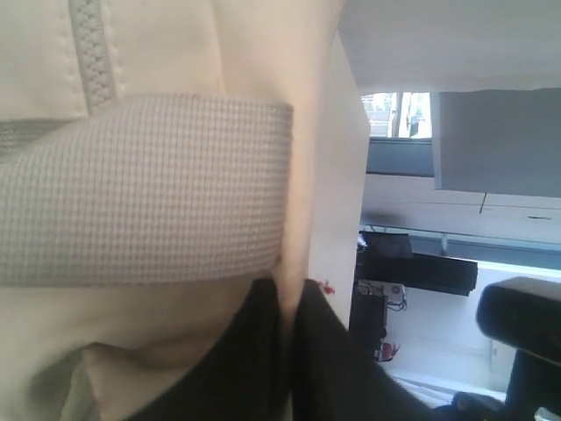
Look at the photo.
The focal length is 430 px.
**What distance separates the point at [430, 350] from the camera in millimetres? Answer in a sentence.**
The depth of the point at [430, 350] is 2501 mm.

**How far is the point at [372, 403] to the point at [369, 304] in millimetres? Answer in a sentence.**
Going straight from the point at [372, 403] to the point at [369, 304] covers 2413 mm.

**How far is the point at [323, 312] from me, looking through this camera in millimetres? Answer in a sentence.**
The depth of the point at [323, 312] is 96 mm.

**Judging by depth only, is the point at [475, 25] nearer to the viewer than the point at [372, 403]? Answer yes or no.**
No.

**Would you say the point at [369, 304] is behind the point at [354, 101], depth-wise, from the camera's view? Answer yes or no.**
Yes.

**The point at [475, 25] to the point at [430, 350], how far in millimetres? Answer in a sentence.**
The segment joining the point at [475, 25] and the point at [430, 350] has a length of 2336 mm.

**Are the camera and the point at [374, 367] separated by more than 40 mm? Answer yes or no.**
Yes.

